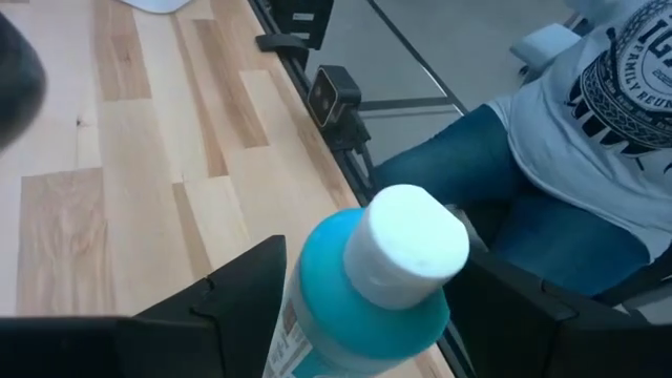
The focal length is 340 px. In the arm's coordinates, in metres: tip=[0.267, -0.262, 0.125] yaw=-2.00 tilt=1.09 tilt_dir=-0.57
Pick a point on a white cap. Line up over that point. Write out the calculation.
White cap: at (408, 233)
Where the gripper would land: (369, 251)
Gap right in the image ≈ 0.001 m
Gap up in the image ≈ -0.011 m, after correcting for the viewing angle (in raw pixels, the point is above the landing spot)
Image right, in the arm's axes = (cos(yaw), sin(yaw)) = (cos(-2.00), sin(-2.00)) = (-0.416, -0.909)
Image up, in the arm's axes = (-sin(yaw), cos(yaw)) = (0.909, -0.416)
Move = gap right × image right + gap up × image up = 0.001 × (-0.416, -0.909) + (-0.011) × (0.909, -0.416) = (-0.010, 0.004) m
Target = tip + move = (0.267, -0.262) + (-0.010, 0.004) = (0.257, -0.258) m
Length of the move = √((-0.010)² + 0.004²) = 0.011 m
Lined up before the move (within 0.02 m)? 0.011 < 0.02, so yes
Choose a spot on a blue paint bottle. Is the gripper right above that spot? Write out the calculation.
Blue paint bottle: at (357, 309)
Where the gripper would land: (369, 251)
Gap right in the image ≈ -0.006 m
Gap up in the image ≈ -0.021 m
Image right, in the arm's axes = (cos(yaw), sin(yaw)) = (cos(-2.00), sin(-2.00)) = (-0.416, -0.909)
Image up, in the arm's axes = (-sin(yaw), cos(yaw)) = (0.909, -0.416)
Move = gap right × image right + gap up × image up = -0.006 × (-0.416, -0.909) + (-0.021) × (0.909, -0.416) = (-0.017, 0.014) m
Target = tip + move = (0.267, -0.262) + (-0.017, 0.014) = (0.250, -0.248) m
Length of the move = √((-0.017)² + 0.014²) = 0.022 m
Lined up (within 0.02 m)? 0.022 ≥ 0.02, so no
